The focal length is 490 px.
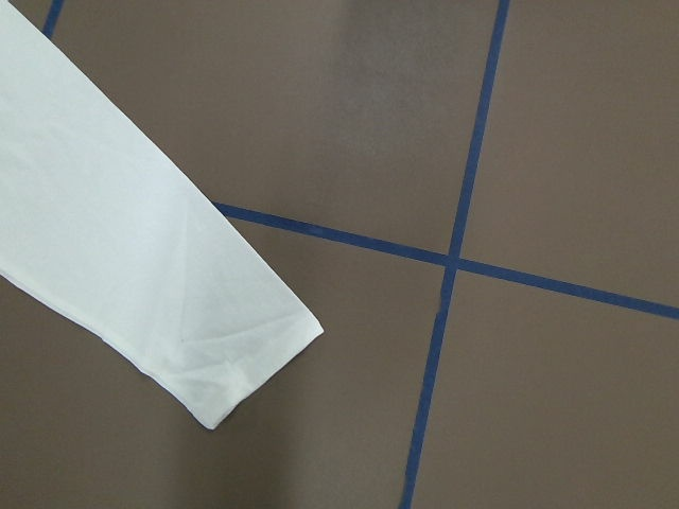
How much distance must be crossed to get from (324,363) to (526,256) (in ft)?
0.652

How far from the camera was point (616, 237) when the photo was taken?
1.424ft

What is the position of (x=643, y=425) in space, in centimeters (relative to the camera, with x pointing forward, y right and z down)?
(41.2, 25.5, 14.6)

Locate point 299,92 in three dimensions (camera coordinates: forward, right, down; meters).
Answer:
(0.442, -0.037, -0.145)

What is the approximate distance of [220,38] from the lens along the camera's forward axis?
0.447m

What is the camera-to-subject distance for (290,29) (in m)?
0.450

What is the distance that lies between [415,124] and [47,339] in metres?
0.364

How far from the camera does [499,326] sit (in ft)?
1.376

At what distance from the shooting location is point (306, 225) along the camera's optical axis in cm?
42.6

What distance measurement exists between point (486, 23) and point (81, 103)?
376 millimetres

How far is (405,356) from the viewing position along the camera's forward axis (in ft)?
1.355

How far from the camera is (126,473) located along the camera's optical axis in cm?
39.2

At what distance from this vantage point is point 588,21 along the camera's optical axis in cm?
46.2

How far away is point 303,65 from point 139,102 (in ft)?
0.494

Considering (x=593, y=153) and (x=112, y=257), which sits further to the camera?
(x=593, y=153)

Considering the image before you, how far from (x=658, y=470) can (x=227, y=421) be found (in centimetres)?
36.0

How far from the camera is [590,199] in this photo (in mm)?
438

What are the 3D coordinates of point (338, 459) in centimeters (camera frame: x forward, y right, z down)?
(40.0, -0.2, 16.9)

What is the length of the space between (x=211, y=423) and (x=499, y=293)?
0.264 meters
